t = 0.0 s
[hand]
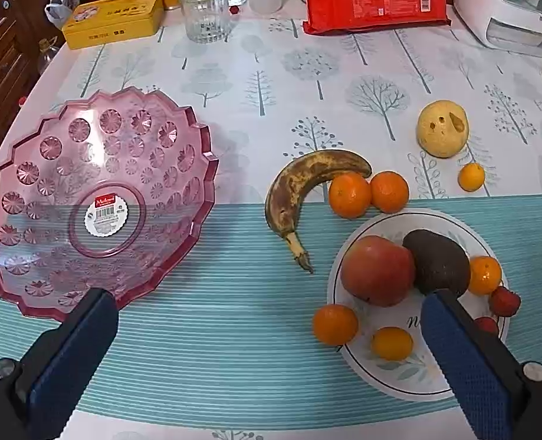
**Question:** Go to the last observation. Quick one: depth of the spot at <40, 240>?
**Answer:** 34.4 centimeters

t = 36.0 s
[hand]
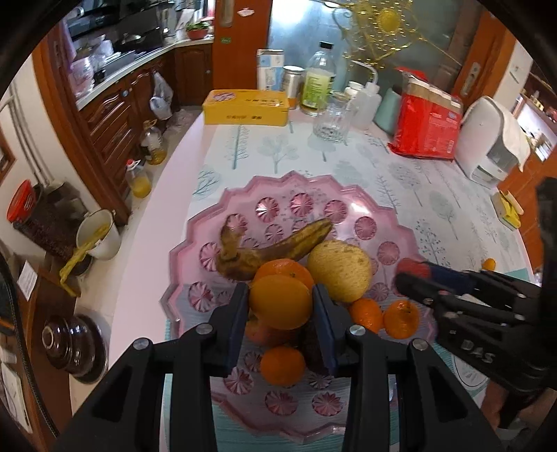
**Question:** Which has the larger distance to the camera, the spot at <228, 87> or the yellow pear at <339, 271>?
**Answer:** The spot at <228, 87>

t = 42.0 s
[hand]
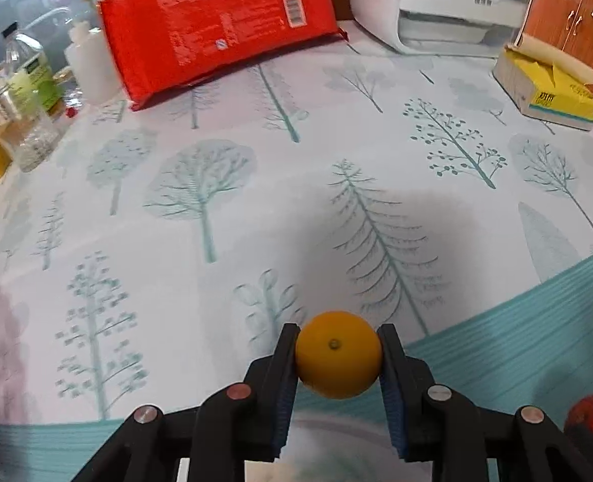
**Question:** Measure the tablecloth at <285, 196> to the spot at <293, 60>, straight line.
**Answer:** 23.1 centimeters

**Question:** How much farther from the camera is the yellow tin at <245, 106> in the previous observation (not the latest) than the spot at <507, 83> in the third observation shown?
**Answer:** 8.6 centimeters

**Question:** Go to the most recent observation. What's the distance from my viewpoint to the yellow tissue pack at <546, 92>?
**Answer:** 23.8 centimeters

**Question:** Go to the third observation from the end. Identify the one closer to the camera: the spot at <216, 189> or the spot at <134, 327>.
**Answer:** The spot at <134, 327>

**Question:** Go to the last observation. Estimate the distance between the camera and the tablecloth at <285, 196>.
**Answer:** 22.6 centimeters

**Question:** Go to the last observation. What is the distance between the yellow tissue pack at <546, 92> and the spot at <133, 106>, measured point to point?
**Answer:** 48.8 centimeters

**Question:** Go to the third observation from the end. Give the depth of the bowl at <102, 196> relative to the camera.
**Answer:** 39.2 centimeters

